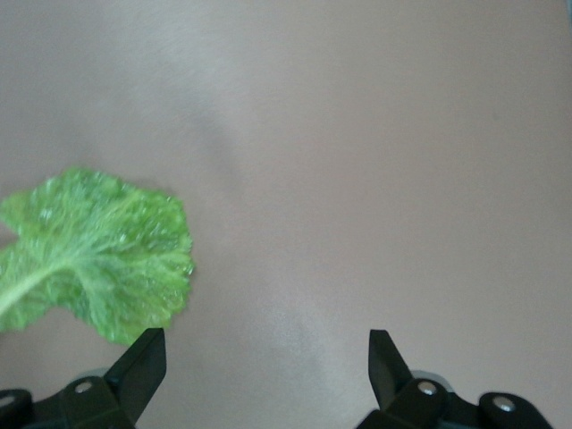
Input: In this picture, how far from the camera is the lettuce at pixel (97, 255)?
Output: 23.4 centimeters
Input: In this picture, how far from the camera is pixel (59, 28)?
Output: 22.8 centimeters
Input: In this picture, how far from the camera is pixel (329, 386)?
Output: 30.7 centimeters
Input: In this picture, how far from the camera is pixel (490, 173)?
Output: 32.6 centimeters
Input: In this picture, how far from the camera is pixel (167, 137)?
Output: 25.2 centimeters
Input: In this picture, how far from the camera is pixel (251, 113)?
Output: 26.5 centimeters
